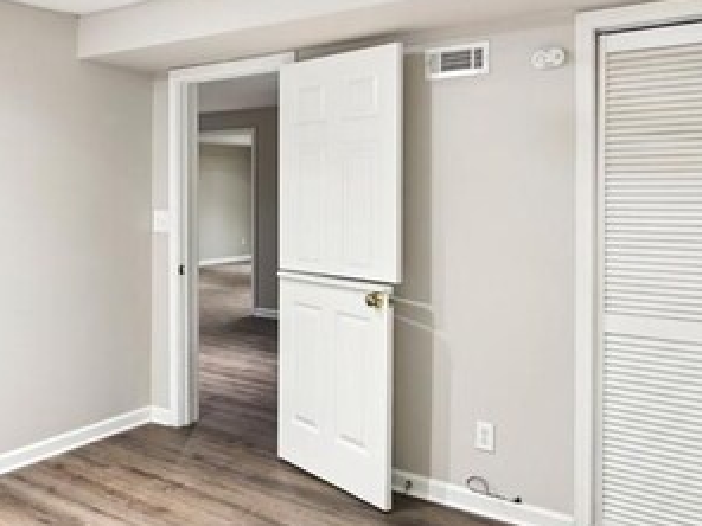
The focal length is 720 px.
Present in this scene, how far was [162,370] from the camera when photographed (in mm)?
4664

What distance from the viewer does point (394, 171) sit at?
3.48 meters

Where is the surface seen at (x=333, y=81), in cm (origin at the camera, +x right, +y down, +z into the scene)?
(-10, -94, 366)

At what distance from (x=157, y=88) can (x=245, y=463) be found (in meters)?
2.38

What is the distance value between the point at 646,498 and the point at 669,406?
1.33 ft

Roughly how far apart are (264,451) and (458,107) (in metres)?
2.24

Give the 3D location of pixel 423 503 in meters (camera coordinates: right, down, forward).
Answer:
(0.31, 1.15, 3.74)

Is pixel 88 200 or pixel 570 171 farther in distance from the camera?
pixel 88 200

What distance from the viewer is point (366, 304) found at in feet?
11.9

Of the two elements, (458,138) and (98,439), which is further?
(98,439)

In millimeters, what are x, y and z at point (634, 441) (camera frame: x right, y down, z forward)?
(1143, 726, 3365)

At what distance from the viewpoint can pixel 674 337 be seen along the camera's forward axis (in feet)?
10.7

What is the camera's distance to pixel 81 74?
4.00 meters

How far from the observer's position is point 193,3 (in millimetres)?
3460

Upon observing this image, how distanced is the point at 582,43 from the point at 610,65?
0.15 m

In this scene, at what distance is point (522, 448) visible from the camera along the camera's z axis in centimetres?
354

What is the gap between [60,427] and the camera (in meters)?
4.05

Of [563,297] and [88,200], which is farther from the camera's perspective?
[88,200]

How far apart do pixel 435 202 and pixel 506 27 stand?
874 millimetres

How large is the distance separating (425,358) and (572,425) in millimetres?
697

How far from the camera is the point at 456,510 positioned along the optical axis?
3684mm
